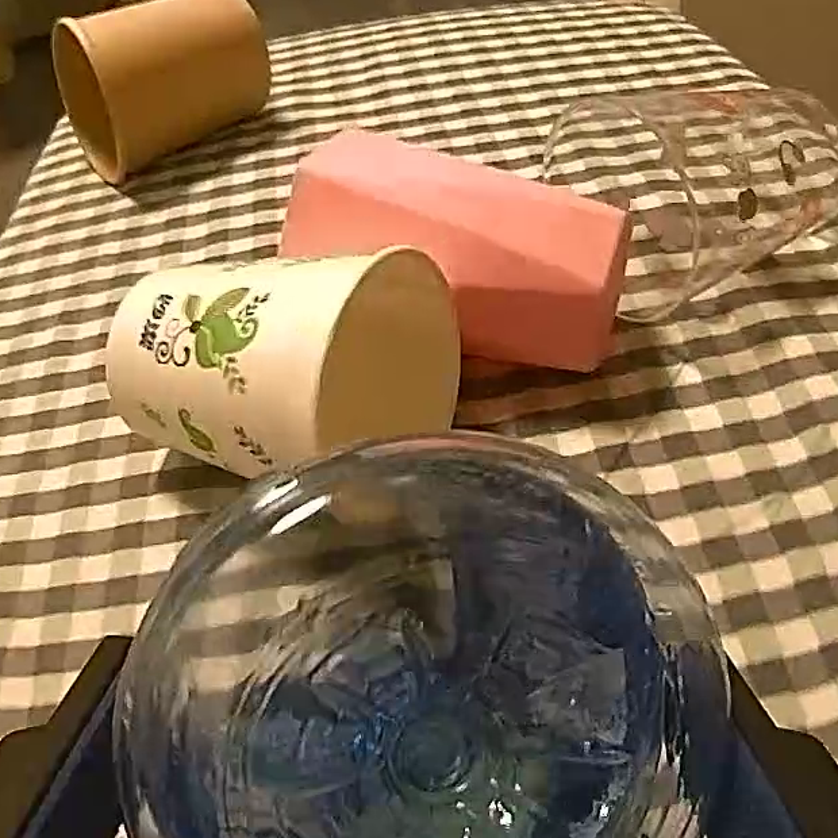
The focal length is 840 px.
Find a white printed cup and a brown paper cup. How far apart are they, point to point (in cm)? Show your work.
White printed cup: pixel (262, 365), depth: about 18.9 cm
Brown paper cup: pixel (150, 79), depth: about 33.9 cm
Difference across the image: about 16.6 cm
Depth difference = 33.9 - 18.9 = 15.0 cm
Total distance = sqrt(difference across the image^2 + depth difference^2) = sqrt(16.6^2 + 15.0^2) = 22.4 cm
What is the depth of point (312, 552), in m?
0.099
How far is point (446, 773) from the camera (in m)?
0.088
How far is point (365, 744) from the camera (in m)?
0.090
